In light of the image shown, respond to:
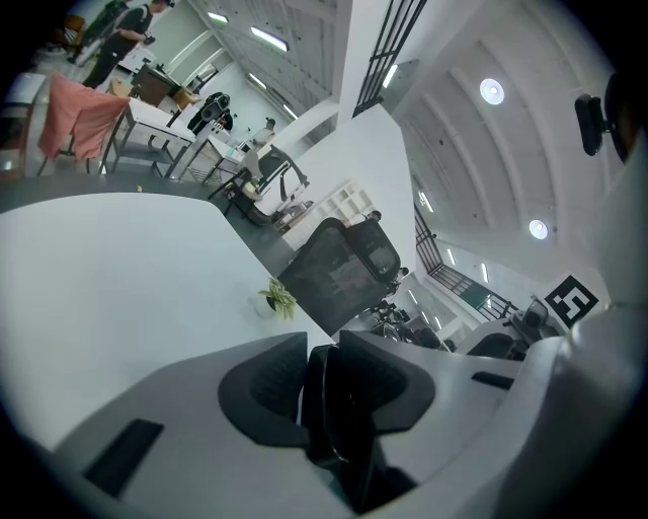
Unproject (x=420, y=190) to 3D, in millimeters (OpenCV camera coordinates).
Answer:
(4905, -3158, 6464)

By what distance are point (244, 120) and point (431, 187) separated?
8.483 meters

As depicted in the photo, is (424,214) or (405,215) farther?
(424,214)

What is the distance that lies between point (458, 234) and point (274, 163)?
25.920 feet

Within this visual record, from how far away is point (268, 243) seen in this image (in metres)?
2.323

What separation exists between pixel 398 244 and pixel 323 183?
227.8 cm

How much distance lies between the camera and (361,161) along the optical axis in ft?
9.892

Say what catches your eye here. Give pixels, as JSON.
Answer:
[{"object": "black side handle", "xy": [343, 416]}]

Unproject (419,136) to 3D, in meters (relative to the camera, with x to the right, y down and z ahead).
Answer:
(3.733, -4.464, 4.356)

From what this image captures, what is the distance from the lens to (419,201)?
22.363 ft

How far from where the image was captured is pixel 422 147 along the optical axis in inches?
182.19

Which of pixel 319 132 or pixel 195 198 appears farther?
pixel 319 132

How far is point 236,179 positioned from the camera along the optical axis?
152.8cm

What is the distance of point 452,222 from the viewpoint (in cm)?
566.8

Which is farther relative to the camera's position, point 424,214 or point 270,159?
point 424,214

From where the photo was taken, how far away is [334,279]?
2.386 ft

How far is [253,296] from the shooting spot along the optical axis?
0.332m

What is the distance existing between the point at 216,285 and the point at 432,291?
5.981 metres
